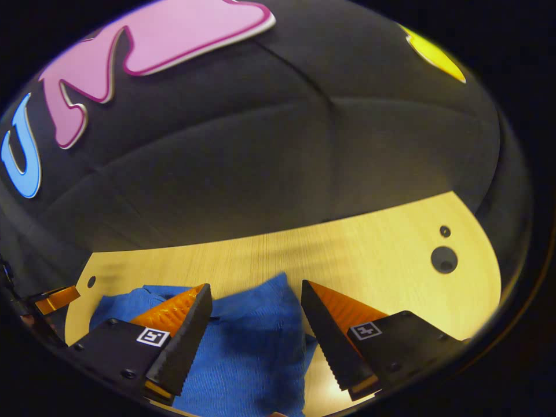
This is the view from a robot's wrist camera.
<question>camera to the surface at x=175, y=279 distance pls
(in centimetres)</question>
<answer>29.4 centimetres, roughly.</answer>
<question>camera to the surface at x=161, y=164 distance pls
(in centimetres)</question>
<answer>20.2 centimetres, roughly.</answer>
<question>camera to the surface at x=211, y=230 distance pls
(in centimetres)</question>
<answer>32.0 centimetres, roughly.</answer>
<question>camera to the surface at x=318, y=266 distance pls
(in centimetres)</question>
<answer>26.3 centimetres, roughly.</answer>
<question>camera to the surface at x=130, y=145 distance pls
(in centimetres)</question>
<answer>16.8 centimetres, roughly.</answer>
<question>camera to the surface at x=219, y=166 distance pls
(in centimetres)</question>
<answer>21.7 centimetres, roughly.</answer>
